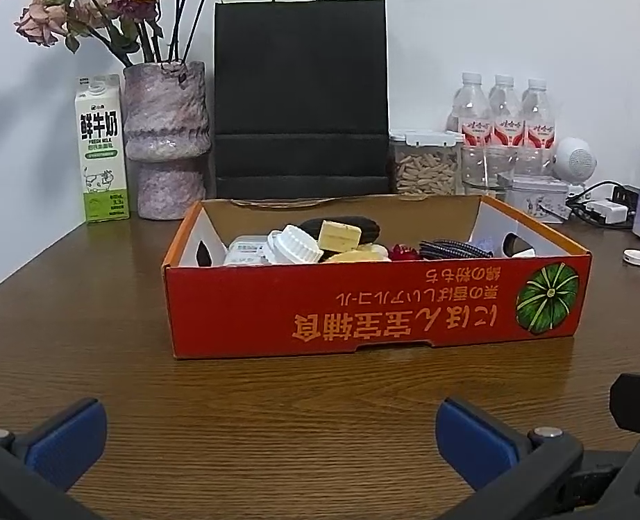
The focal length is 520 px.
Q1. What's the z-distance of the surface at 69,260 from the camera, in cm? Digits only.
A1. 60.0

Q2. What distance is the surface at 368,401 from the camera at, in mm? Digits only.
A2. 326

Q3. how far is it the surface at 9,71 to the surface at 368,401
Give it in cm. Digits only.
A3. 89.1

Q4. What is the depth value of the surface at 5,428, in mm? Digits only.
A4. 278

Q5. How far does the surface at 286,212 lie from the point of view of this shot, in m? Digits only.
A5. 0.577

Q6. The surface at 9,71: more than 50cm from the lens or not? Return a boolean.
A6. true

